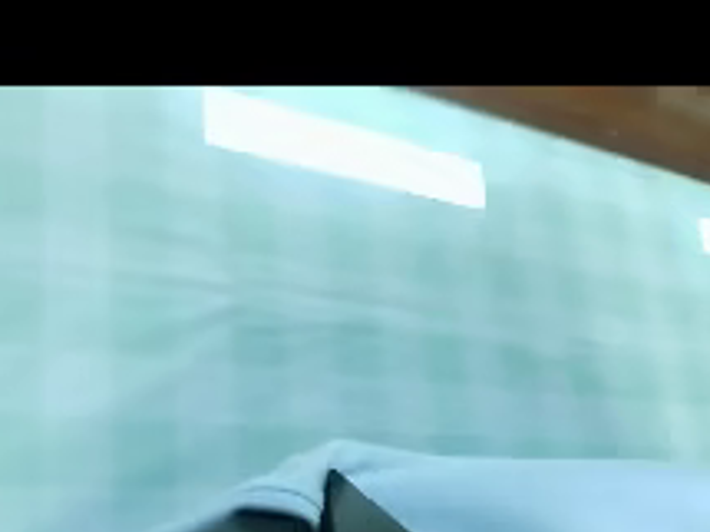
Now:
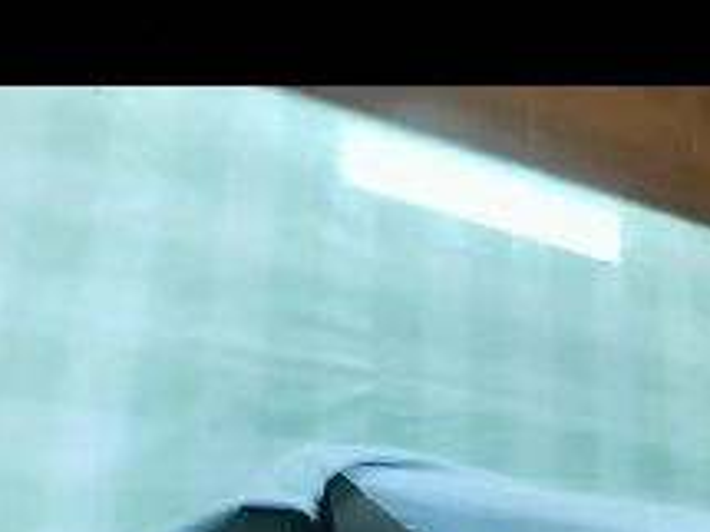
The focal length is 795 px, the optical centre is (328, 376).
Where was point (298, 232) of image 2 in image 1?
[139, 147]
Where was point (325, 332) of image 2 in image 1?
[176, 247]
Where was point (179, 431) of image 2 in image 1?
[26, 353]
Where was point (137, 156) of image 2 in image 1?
out of view
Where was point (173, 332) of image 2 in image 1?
[10, 251]
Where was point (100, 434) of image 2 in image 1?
out of view
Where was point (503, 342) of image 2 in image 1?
[362, 251]
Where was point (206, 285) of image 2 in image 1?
[42, 203]
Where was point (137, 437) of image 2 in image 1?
out of view
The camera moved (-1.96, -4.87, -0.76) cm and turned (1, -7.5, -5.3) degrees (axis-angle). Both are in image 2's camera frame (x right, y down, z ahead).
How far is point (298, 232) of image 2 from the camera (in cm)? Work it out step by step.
In image 1: (139, 147)
Lens distortion: small
Without the rotation = (139, 147) rotated by (-1, 7.5, 5.3) degrees = (267, 155)
Parallax in y = 155 - 232 = -77 px
Pixels from centre = 155 - 376 = -221 px
Depth = (focal length * move down - pixels from centre * move ahead) / parallax = (795 * (-4.87) - (-221) * (-0.76)) / (-77) = (-3871.65 - 167.96) / (-77) = -4039.61 / (-77) = 52.5 cm
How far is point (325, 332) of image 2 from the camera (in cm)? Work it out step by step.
In image 1: (176, 247)
Lens distortion: small
Without the rotation = (176, 247) rotated by (-1, 7.5, 5.3) degrees = (294, 255)
Parallax in y = 255 - 332 = -77 px
Pixels from centre = 255 - 376 = -121 px
Depth = (focal length * move down - pixels from centre * move ahead) / parallax = (795 * (-4.87) - (-121) * (-0.76)) / (-77) = (-3871.65 - 91.96) / (-77) = -3963.61 / (-77) = 51.5 cm
